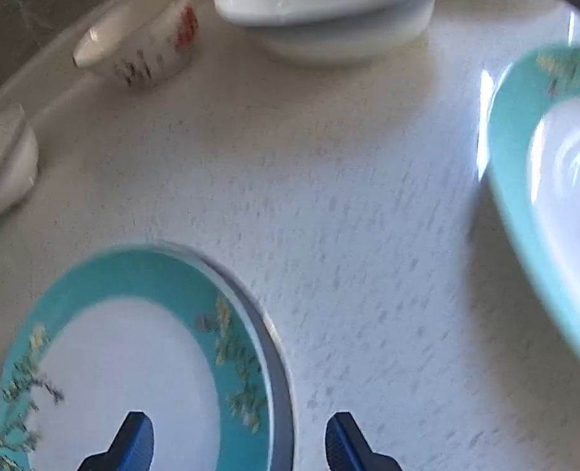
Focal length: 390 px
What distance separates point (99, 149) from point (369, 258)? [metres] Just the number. 0.237
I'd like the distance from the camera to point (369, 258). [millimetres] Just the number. 169
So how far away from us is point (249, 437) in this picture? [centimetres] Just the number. 13.8
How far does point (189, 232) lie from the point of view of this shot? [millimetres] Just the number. 208
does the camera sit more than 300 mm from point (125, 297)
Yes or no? No.
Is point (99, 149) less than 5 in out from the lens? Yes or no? No.
